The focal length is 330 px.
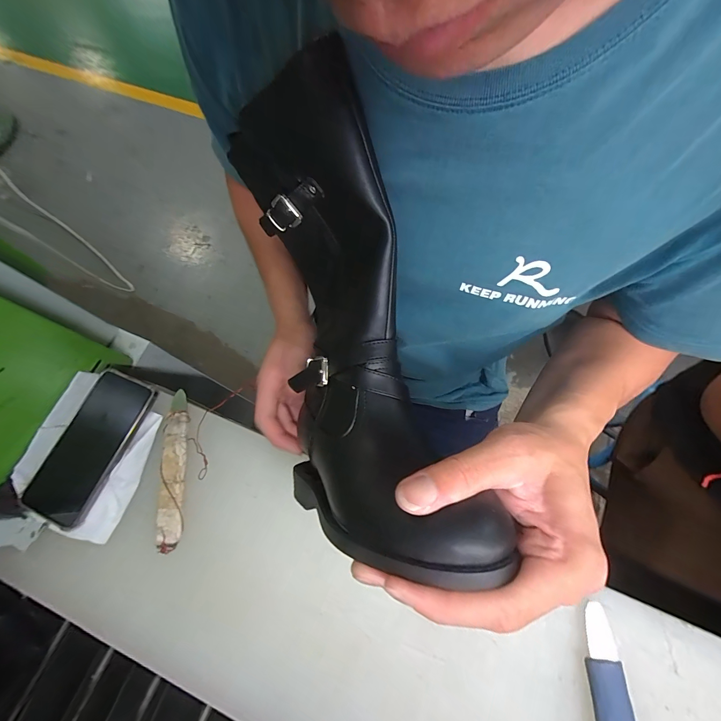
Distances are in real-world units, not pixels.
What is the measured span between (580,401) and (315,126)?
25.4cm

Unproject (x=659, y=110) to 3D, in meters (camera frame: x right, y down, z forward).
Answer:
(0.141, -0.118, 0.155)

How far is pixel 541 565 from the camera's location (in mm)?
150

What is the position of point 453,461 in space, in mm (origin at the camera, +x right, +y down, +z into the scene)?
(48, 52, 170)

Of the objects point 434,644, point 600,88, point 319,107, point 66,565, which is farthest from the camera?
point 66,565

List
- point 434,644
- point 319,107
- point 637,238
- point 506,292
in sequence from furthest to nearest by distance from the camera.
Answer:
point 434,644 > point 506,292 > point 637,238 > point 319,107

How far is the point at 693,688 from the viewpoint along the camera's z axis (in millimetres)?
296

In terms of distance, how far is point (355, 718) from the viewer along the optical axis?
1.001 ft

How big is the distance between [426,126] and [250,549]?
1.334 ft

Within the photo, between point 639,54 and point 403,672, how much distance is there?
1.526ft

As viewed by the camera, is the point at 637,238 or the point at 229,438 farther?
the point at 229,438

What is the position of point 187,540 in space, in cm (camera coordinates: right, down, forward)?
(-18.4, 19.1, 34.8)

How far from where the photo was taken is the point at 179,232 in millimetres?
1414

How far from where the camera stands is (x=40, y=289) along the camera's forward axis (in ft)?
1.471

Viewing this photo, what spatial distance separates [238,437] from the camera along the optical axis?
37.9 cm

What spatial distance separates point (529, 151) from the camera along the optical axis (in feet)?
0.579

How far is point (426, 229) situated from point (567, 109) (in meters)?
0.096

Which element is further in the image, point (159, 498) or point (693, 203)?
point (159, 498)

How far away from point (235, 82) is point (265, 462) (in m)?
0.350

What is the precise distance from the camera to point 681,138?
161 millimetres

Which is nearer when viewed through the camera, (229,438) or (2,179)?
(229,438)

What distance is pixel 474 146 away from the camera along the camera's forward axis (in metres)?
0.181

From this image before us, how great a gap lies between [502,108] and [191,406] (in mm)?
398
